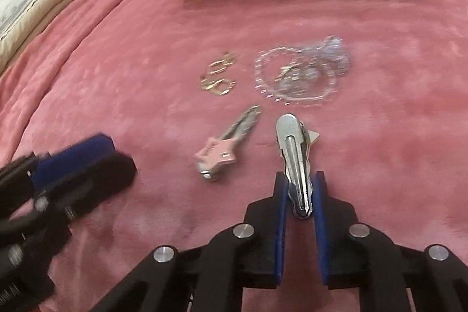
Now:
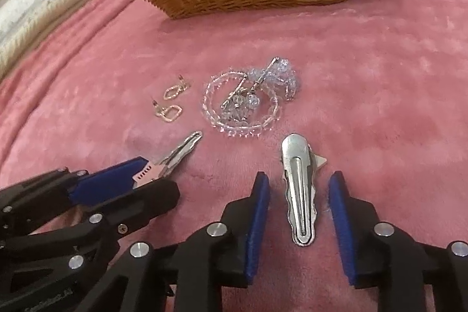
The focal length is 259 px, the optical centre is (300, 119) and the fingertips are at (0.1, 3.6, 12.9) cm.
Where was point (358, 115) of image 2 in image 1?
[406, 89]
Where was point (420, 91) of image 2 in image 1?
[454, 71]
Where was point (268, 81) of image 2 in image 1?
[322, 56]
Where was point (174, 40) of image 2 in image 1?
[205, 17]
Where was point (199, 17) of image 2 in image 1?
out of view
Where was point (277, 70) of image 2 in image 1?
[331, 47]
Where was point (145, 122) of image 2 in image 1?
[192, 96]
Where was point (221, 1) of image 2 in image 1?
out of view
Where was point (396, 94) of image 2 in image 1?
[435, 73]
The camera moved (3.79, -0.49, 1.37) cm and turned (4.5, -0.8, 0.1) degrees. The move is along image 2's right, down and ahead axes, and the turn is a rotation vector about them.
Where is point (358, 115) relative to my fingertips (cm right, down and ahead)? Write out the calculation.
Same point in image 1: (406, 89)
Lens distortion: too large to triangulate
Depth ≈ 14.0 cm
Right of the camera = (x - centre x) × depth / focal length = (358 - 300) × 14.0 / 259 = 3.1 cm
Down from the camera = (y - centre y) × depth / focal length = (115 - 119) × 14.0 / 259 = -0.2 cm
From the fingertips = (right, down, depth) - fingertips = (3.1, -0.2, 14.0) - (0.1, 3.6, 12.9) = (3.0, -3.8, 1.1) cm
Would closing now pinch that exact spot? no
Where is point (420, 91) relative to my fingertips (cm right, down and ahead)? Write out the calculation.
Same point in image 1: (454, 71)
Lens distortion: too large to triangulate
Depth ≈ 14.4 cm
Right of the camera ≈ 7.2 cm
Down from the camera ≈ -1.7 cm
From the fingertips = (right, down, depth) - fingertips = (7.2, -1.7, 14.4) - (0.1, 3.6, 12.9) = (7.1, -5.3, 1.5) cm
Would closing now pinch that exact spot? no
